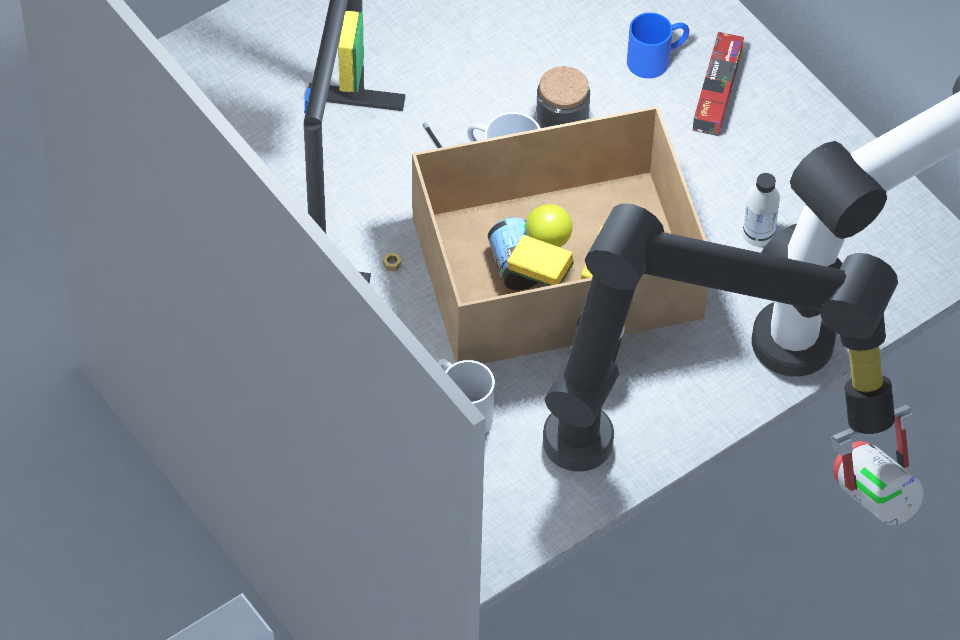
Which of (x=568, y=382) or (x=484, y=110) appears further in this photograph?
(x=484, y=110)

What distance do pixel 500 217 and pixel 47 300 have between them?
1213 mm

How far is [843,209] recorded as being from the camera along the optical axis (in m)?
4.717

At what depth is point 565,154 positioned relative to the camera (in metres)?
5.155

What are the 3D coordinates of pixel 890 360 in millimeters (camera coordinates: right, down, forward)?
(762, 75, 6015)

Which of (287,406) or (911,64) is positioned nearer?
(287,406)

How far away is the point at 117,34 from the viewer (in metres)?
4.790

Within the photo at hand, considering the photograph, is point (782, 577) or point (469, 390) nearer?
point (469, 390)

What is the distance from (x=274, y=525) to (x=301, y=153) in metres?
0.631

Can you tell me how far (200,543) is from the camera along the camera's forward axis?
18.932 feet

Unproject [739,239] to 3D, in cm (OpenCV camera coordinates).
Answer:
(41.5, -12.9, 518.4)

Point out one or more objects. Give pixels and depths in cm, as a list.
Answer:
- jar (881, 484): 460.9 cm
- bottle (761, 211): 509.9 cm

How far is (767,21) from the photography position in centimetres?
647.1

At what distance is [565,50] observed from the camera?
17.713 feet

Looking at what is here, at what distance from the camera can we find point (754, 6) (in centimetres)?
649.3

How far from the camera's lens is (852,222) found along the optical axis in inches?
187.35

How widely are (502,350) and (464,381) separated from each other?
9.5 cm

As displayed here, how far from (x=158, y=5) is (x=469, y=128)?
4.696 ft
